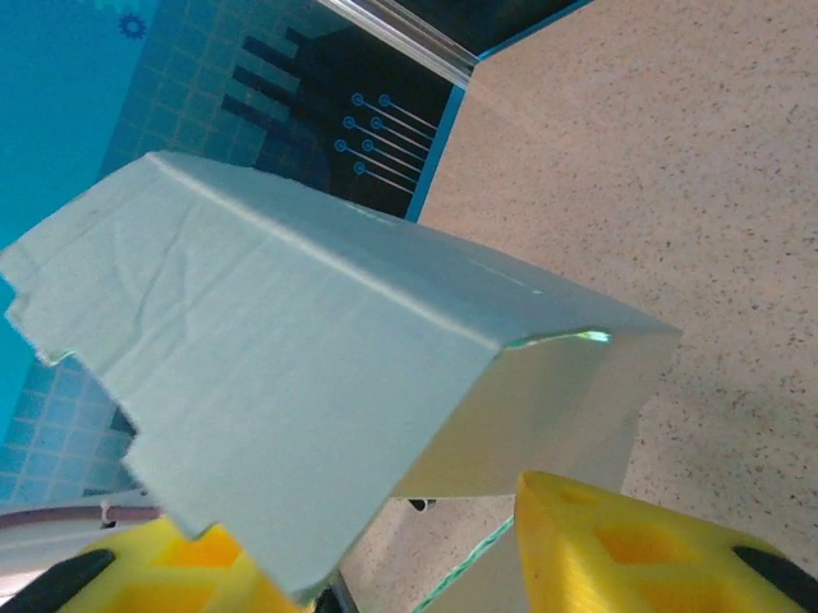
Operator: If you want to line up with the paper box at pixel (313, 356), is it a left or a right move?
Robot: left
